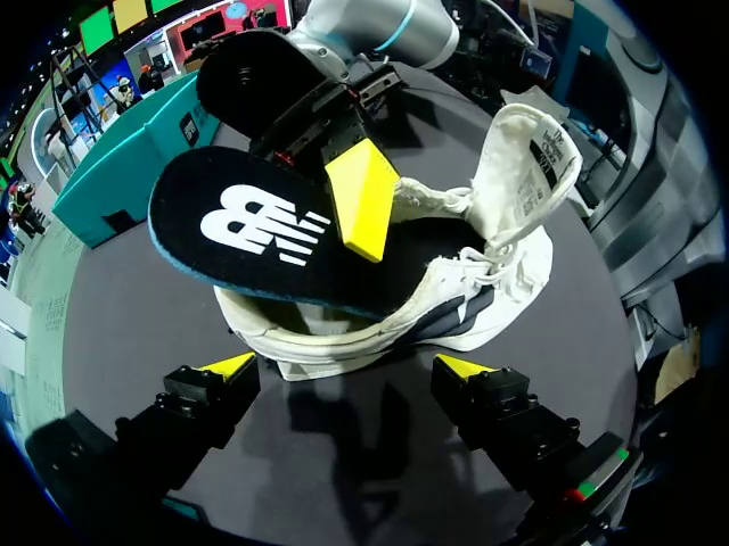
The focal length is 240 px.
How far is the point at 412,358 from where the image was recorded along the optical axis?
0.631 ft

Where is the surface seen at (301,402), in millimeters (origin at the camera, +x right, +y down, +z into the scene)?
(-46, 108, 176)

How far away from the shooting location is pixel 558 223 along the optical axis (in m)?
0.263

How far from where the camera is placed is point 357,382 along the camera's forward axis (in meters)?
0.184

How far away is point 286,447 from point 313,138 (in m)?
0.225

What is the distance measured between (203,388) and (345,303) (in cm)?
6.2

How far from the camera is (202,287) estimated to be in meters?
0.222

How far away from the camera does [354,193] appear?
81 millimetres

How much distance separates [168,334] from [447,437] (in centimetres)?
29.2

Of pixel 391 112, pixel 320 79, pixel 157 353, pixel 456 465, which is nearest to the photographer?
pixel 320 79

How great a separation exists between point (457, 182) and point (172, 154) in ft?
1.299

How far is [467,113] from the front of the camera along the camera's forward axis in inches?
16.11

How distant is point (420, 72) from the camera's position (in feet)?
1.841

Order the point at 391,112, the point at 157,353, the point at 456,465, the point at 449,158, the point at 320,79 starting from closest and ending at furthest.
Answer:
the point at 320,79, the point at 456,465, the point at 157,353, the point at 449,158, the point at 391,112

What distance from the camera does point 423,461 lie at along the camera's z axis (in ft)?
0.490

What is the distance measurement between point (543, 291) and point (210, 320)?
362 millimetres

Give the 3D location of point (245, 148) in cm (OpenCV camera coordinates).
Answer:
(-18.8, -20.9, 33.7)

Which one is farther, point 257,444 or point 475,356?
point 475,356

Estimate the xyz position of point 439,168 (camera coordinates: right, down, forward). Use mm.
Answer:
(116, -145, 303)

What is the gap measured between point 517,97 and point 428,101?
1.959 meters

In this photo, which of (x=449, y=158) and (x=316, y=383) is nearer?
(x=316, y=383)

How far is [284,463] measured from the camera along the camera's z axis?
14.8 cm

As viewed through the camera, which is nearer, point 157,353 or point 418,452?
point 418,452
